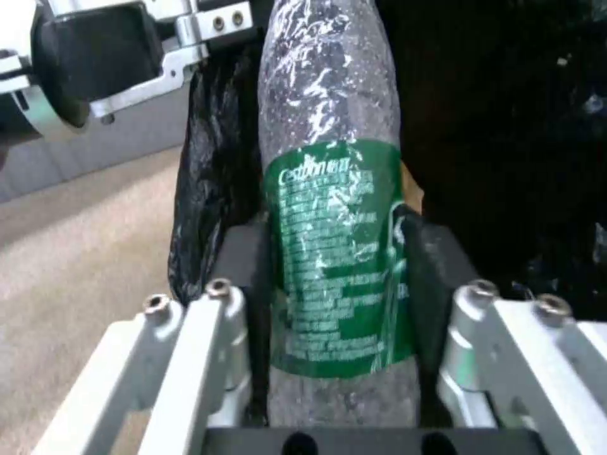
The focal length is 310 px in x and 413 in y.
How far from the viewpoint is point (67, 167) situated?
0.73m

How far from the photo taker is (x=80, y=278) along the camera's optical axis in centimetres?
58.1

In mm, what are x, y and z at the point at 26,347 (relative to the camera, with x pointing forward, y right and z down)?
(520, -468, 151)

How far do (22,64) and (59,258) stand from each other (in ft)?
1.96

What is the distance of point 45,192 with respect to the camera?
2.372ft

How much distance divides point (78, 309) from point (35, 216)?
274 mm

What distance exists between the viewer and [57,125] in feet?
0.53

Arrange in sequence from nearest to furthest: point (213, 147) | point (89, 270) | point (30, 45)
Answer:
point (30, 45), point (213, 147), point (89, 270)

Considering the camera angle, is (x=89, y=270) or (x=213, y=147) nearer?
(x=213, y=147)

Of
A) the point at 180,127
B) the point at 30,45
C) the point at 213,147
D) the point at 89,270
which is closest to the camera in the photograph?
the point at 30,45

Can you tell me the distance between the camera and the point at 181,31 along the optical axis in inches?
6.29

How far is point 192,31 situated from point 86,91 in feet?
0.18

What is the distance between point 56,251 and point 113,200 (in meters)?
0.13

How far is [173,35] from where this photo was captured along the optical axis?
16.2cm

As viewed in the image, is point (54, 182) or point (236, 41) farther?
point (54, 182)

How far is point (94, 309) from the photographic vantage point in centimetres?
54.3

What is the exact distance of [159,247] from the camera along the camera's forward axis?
599mm

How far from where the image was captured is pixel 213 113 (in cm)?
19.6

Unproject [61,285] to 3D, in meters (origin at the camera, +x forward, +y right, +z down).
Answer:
(0.577, -0.457, 0.080)

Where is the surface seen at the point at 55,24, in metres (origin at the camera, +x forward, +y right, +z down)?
(0.132, -0.107, -0.066)

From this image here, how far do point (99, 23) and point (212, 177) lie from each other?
0.08 meters

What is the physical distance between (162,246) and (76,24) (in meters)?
0.51

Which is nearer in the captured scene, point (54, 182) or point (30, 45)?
point (30, 45)
